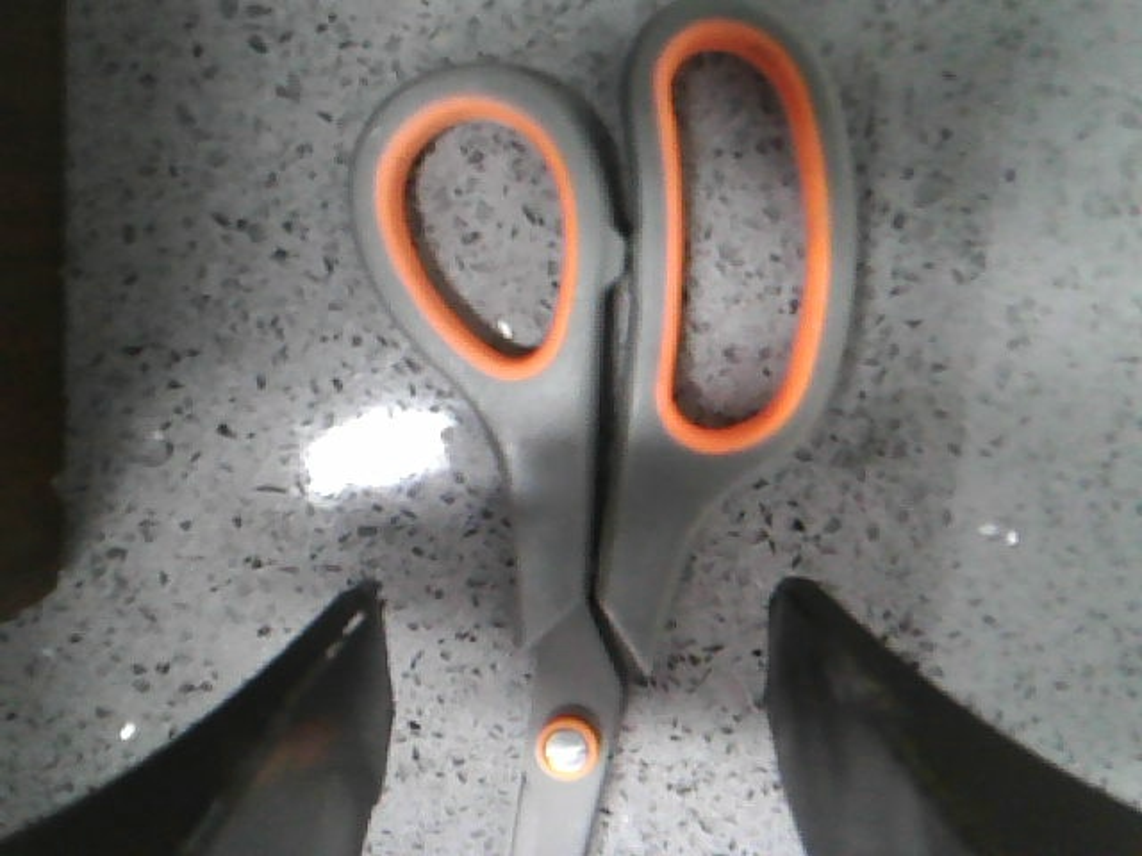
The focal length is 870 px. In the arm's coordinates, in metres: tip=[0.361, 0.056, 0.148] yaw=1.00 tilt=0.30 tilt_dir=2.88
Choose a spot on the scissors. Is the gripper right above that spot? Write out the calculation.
Scissors: pixel (600, 530)
Where the gripper would land: (596, 591)
Offset right in the image ~ 0.001 m
Offset up in the image ~ 0.010 m
Image right, in the arm's axes = (cos(yaw), sin(yaw)) = (cos(1.00), sin(1.00)) = (0.540, 0.841)
Image up, in the arm's axes = (-sin(yaw), cos(yaw)) = (-0.841, 0.540)
Move = offset right * image right + offset up * image up = 0.001 * (0.540, 0.841) + 0.010 * (-0.841, 0.540) = (-0.008, 0.006) m
New position = tip + move = (0.361, 0.056) + (-0.008, 0.006) = (0.353, 0.062) m
Length of the move = sqrt((-0.008)**2 + 0.006**2) = 0.010 m
Lined up (within 0.02 m)? 0.010 < 0.02, so yes
